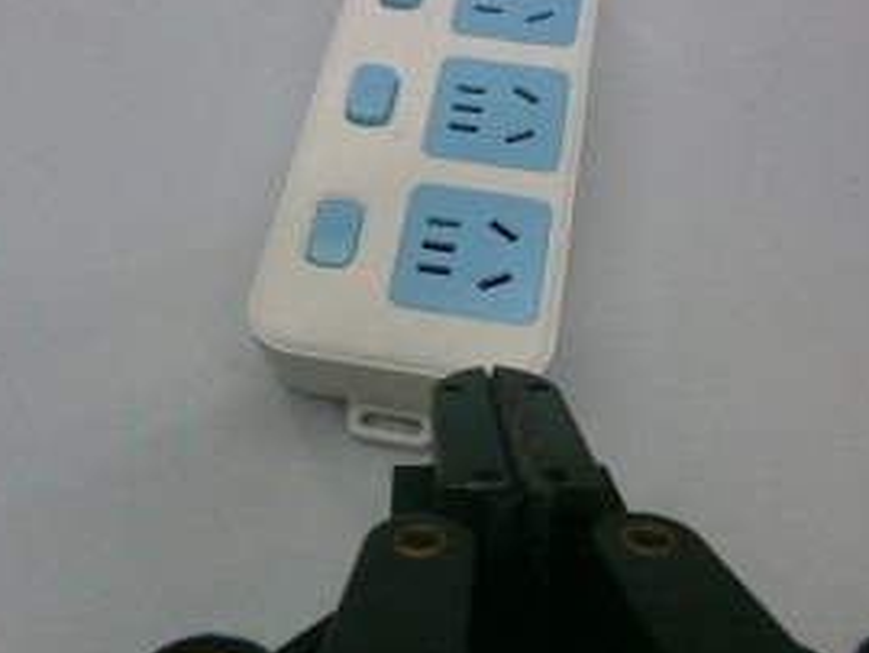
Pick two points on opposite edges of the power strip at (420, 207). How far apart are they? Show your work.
Physical span ~ 6.9 cm
Endpoints: (287, 191), (566, 226)
Apparent span = sqrt((566 - 287)**2 + (226 - 191)**2) = 281 px
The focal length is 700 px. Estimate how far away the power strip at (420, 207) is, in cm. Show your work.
Distance from the camera = focal length * physical span / apparent span = 700 * 6.9 / 281 = 17.2 cm
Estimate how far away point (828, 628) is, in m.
0.159
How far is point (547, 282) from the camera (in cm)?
16.1
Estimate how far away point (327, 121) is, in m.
0.180
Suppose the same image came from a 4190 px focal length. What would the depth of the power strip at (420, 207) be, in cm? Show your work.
Distance from the camera = focal length * physical span / apparent span = 4190 * 6.9 / 281 = 102.9 cm
